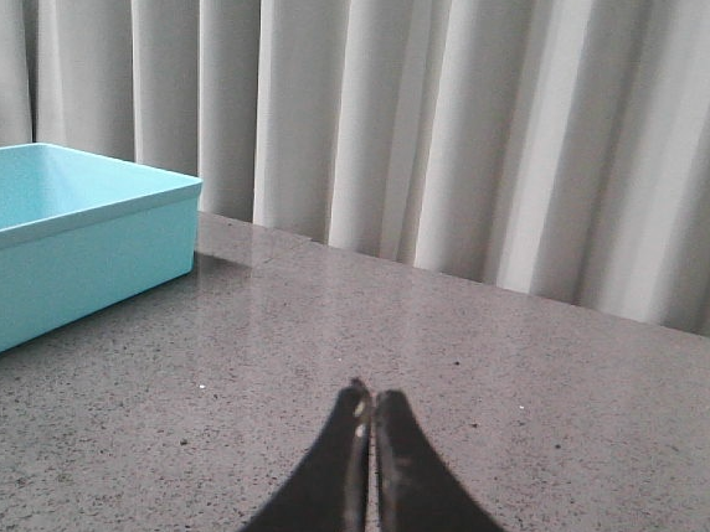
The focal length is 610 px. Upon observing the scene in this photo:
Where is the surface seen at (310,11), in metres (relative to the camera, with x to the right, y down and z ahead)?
(-0.052, -0.303, 0.730)

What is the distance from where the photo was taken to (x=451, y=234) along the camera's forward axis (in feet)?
2.404

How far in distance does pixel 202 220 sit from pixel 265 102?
0.186m

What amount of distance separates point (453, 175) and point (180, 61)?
0.418m

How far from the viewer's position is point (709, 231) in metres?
0.627

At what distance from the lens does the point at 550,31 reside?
63.1cm

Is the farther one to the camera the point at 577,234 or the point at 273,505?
the point at 577,234

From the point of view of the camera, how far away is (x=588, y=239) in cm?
69.3

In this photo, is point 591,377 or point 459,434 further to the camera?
point 591,377

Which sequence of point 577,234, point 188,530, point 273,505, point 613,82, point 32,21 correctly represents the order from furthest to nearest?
point 32,21 > point 577,234 > point 613,82 > point 188,530 > point 273,505

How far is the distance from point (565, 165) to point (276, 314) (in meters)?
0.346

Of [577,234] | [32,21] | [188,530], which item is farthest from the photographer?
[32,21]

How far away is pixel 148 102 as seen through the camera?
0.867m

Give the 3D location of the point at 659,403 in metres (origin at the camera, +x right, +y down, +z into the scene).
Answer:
(0.249, 0.113, 0.493)

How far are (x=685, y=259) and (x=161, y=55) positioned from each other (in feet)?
2.313

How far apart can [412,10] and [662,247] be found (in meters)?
0.382

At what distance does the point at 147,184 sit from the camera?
66.3 centimetres

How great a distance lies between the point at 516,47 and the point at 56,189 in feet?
1.796

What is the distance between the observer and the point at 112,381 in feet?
1.506

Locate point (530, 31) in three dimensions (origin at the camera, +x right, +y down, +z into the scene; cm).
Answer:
(18.9, -25.2, 65.0)

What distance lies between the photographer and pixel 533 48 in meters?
0.651

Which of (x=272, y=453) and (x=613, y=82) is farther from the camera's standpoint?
(x=613, y=82)

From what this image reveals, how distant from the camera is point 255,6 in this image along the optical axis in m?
0.784
